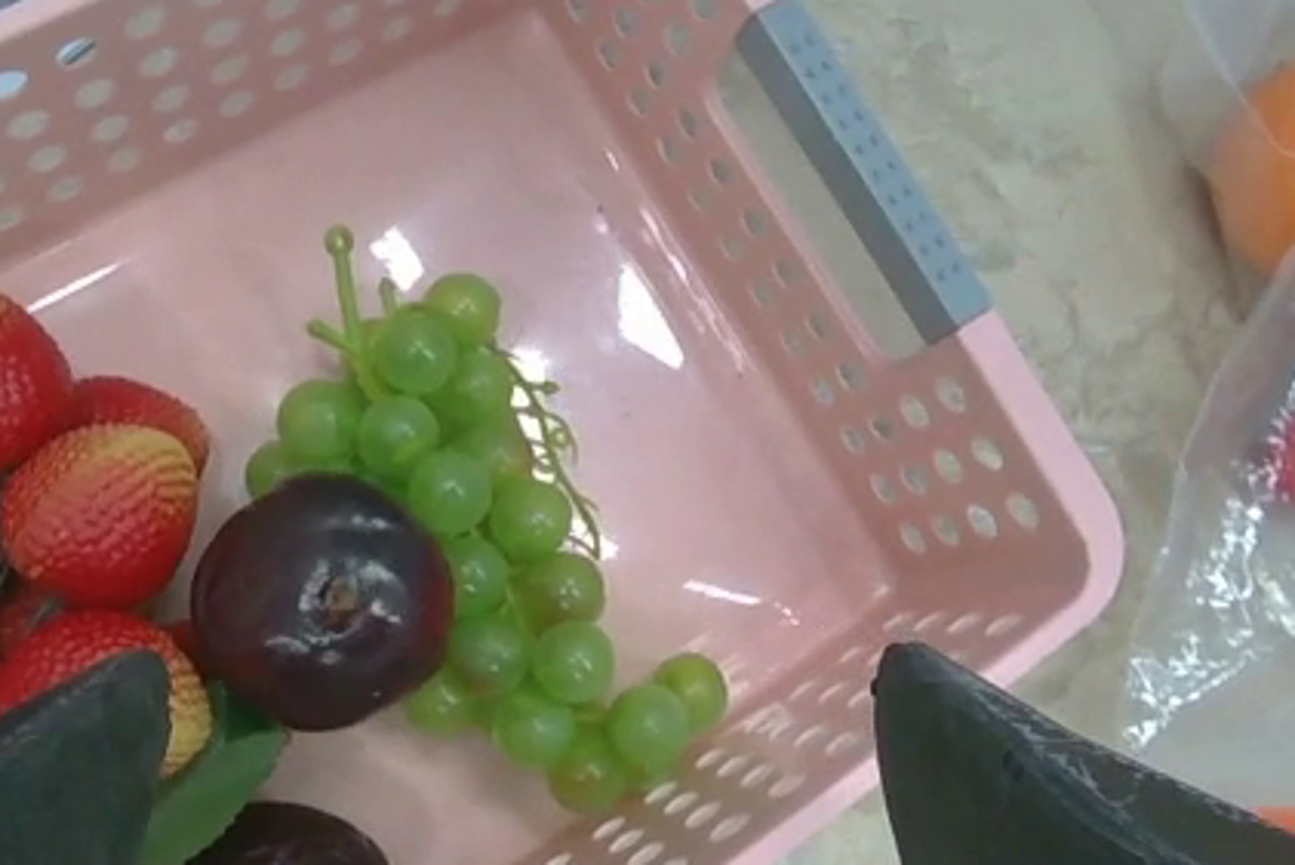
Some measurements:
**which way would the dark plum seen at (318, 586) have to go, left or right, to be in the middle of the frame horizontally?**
Right.

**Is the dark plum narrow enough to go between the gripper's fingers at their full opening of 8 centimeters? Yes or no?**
Yes.

